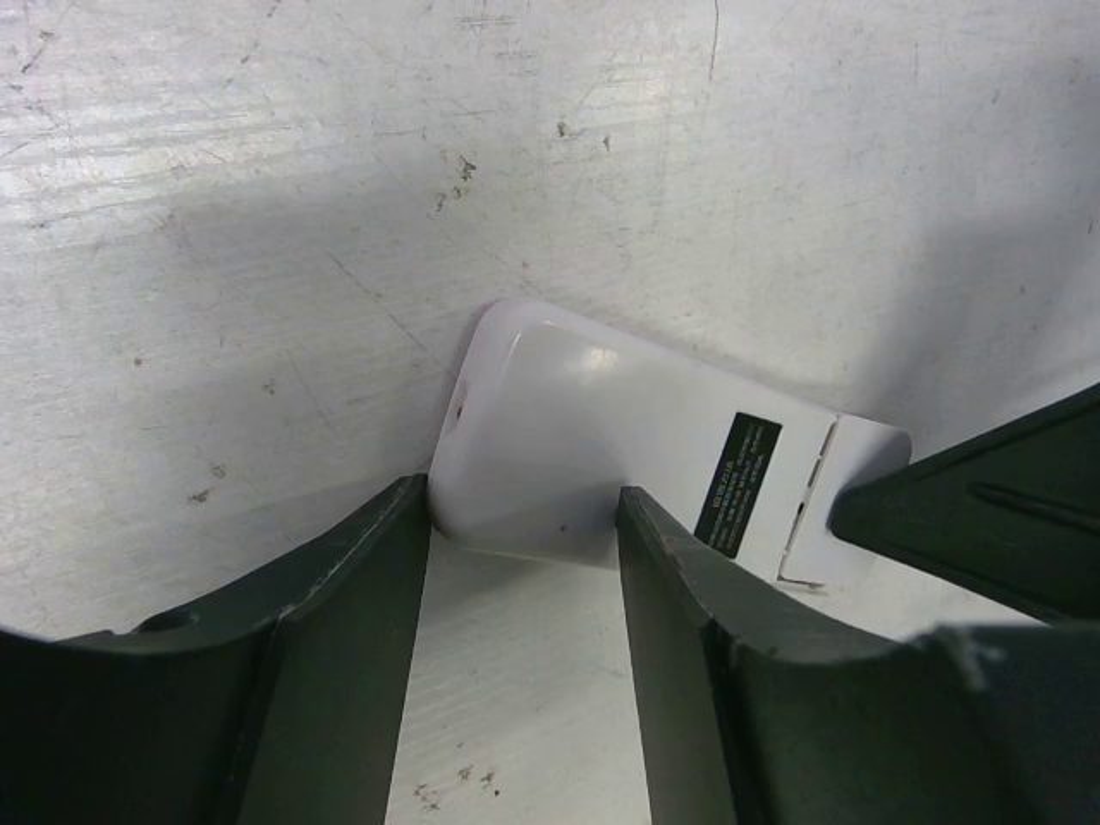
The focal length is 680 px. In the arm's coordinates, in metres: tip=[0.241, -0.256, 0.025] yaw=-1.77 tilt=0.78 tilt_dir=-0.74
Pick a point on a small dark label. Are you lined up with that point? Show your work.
Small dark label: at (753, 437)
Going straight down, the gripper lands at: (523, 497)
Offset right in the image ≈ 0.058 m
Offset up in the image ≈ 0.010 m
Image right, in the arm's axes = (cos(yaw), sin(yaw)) = (cos(-1.77), sin(-1.77)) = (-0.198, -0.980)
Image up, in the arm's axes = (-sin(yaw), cos(yaw)) = (0.980, -0.198)
Move = offset right × image right + offset up × image up = 0.058 × (-0.198, -0.980) + 0.010 × (0.980, -0.198) = (-0.002, -0.059) m
Target = tip + move = (0.241, -0.256) + (-0.002, -0.059) = (0.239, -0.315) m
Length of the move = √((-0.002)² + (-0.059)²) = 0.059 m
Lined up (within 0.02 m)? 0.059 ≥ 0.02, so no
